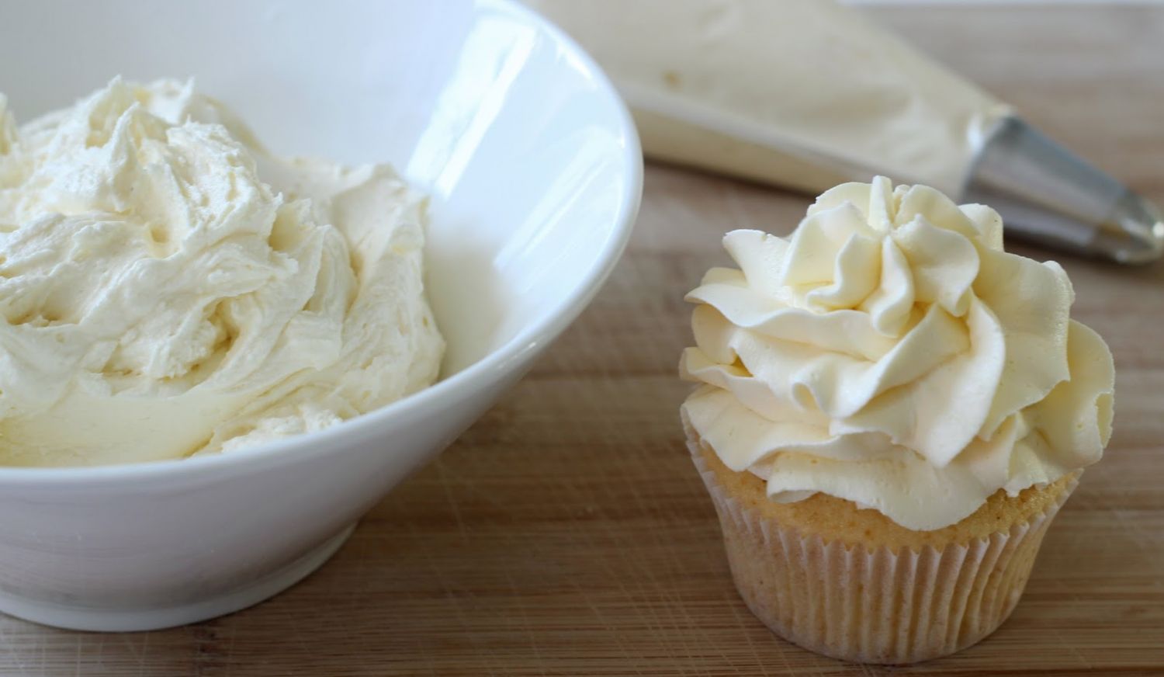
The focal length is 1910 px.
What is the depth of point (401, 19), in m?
0.430
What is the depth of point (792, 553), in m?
0.345
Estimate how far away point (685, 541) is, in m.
0.376
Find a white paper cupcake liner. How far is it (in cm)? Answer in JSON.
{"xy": [875, 583], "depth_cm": 34.2}
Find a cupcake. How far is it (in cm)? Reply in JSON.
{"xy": [889, 418], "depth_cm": 32.7}
